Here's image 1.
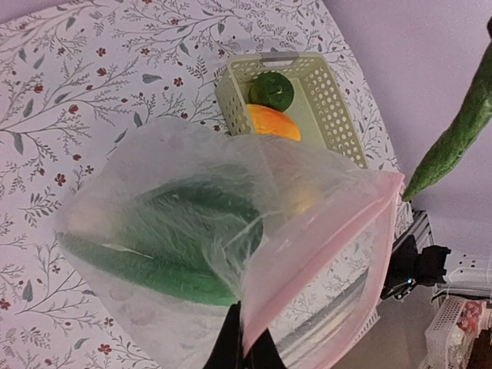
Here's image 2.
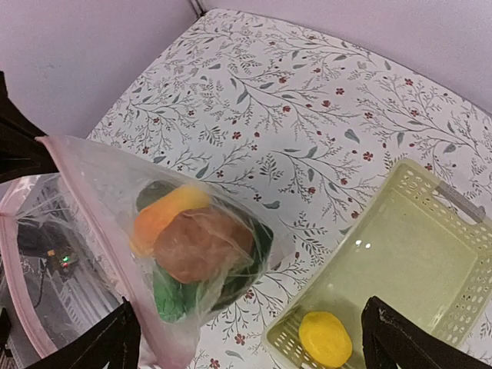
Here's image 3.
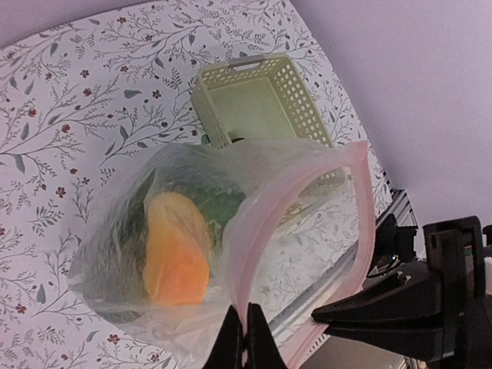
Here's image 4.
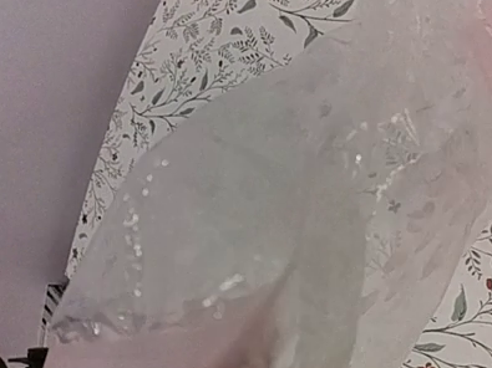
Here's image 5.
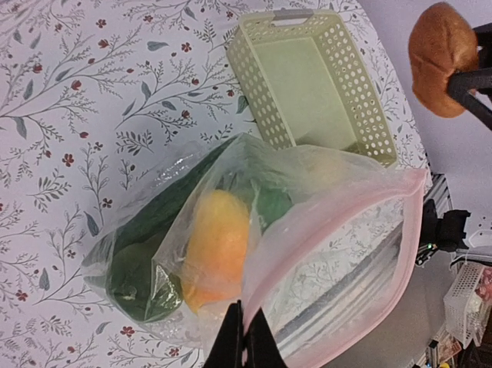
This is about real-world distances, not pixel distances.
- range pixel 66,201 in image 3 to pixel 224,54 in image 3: 417 mm.
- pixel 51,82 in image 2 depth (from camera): 508 mm.
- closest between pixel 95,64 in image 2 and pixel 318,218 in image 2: Pixel 318,218 in image 2.
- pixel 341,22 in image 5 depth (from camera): 375 mm.
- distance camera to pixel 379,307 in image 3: 118 mm.
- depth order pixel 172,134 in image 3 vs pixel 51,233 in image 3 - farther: Pixel 172,134 in image 3.
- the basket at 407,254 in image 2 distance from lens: 322 mm.
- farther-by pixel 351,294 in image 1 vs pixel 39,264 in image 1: 211 mm.
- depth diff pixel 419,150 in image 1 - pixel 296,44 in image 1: 84 mm.
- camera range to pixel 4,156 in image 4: 618 mm.
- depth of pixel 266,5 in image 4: 517 mm.
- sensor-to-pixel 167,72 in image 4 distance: 615 mm.
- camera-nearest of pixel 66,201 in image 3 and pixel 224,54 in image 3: Pixel 66,201 in image 3.
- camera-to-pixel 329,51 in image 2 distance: 492 mm.
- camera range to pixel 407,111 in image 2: 398 mm.
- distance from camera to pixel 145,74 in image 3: 433 mm.
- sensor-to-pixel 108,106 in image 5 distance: 313 mm.
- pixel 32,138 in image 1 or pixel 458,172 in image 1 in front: Pixel 32,138 in image 1.
